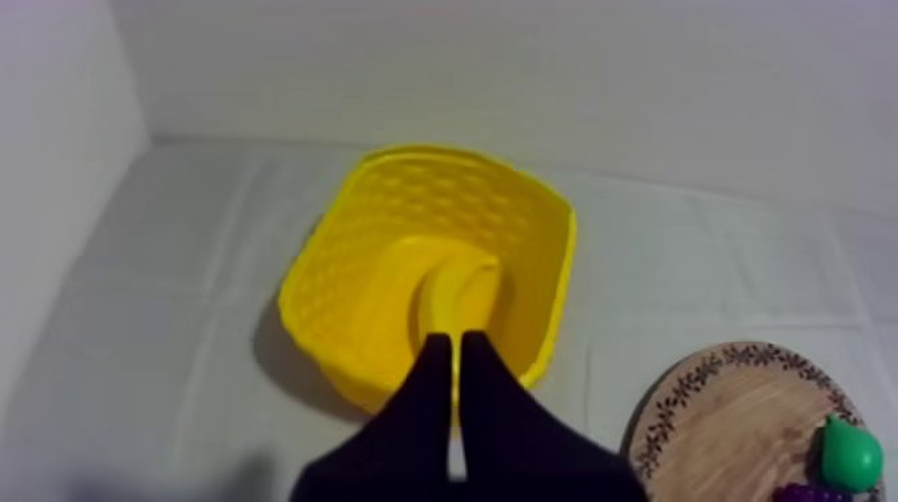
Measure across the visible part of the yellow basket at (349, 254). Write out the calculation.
Physical size ≈ 19.4 cm
Edge pixels: (299, 255), (561, 314)
Size in the image = √((561 - 299)² + (314 - 255)²) = 269 px
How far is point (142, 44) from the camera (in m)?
0.505
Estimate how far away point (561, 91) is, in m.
0.545
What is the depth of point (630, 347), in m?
0.477
